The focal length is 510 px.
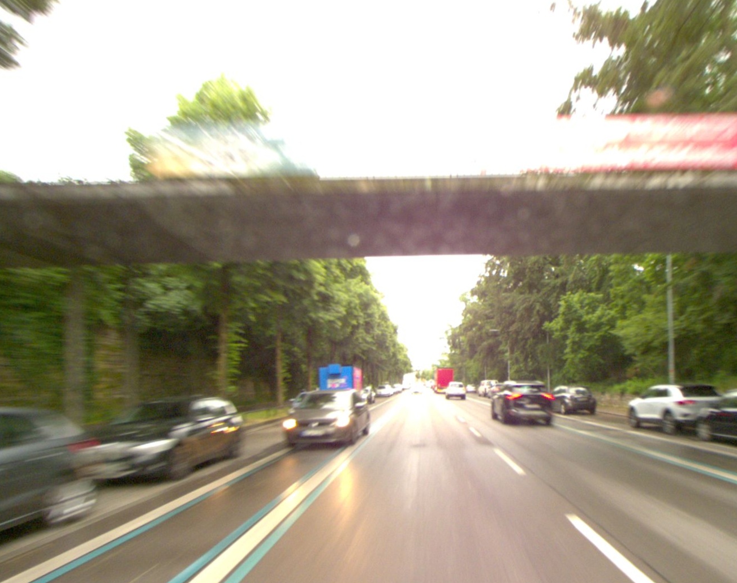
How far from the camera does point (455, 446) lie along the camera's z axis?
12580 mm

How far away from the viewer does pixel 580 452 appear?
11.2m

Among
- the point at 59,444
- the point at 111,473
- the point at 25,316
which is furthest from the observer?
the point at 25,316

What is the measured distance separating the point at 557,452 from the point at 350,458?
15.7 ft

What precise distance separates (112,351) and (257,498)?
17802 millimetres

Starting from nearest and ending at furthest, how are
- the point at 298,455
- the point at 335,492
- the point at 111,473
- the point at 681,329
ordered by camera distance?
the point at 335,492, the point at 111,473, the point at 298,455, the point at 681,329

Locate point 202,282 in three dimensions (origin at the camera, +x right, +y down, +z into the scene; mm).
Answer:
(-5470, -170, 18920)

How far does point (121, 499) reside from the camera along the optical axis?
27.3 feet

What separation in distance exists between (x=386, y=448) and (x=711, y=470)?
738 cm

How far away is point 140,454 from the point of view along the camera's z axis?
8414mm

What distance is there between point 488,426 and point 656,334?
9792mm

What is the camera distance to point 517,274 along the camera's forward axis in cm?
4369

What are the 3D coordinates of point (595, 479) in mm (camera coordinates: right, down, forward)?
(3829, 3093, 7776)

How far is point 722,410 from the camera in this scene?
1167 centimetres

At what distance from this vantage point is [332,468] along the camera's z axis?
10.0m

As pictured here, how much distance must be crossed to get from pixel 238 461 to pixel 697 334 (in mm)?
19276

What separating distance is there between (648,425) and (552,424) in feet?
10.3

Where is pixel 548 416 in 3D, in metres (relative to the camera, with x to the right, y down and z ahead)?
(6.10, 4.12, 16.14)

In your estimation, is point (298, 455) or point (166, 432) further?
point (298, 455)

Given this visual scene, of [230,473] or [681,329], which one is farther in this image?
[681,329]

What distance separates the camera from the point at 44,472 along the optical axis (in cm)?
583

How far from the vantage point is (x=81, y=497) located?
21.0 ft

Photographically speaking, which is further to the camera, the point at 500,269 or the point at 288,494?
the point at 500,269
